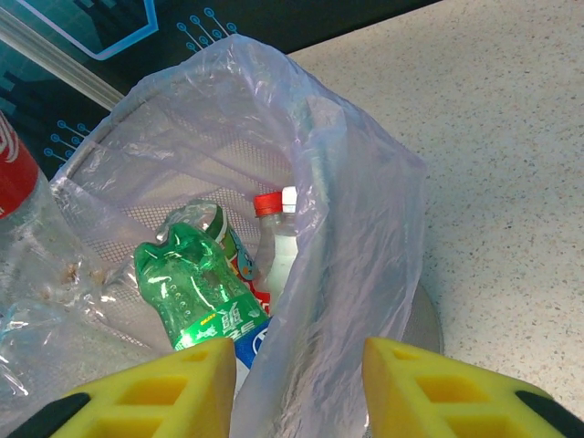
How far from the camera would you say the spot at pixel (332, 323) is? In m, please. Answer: About 0.11 m from the camera.
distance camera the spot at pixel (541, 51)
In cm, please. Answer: About 39 cm from the camera.
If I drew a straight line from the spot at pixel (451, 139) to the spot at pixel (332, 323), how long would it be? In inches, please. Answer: About 15 in.
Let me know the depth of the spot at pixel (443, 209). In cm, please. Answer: Approximately 38 cm.
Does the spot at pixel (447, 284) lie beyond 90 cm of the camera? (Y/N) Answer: N
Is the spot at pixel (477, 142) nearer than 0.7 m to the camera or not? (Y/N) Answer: Y
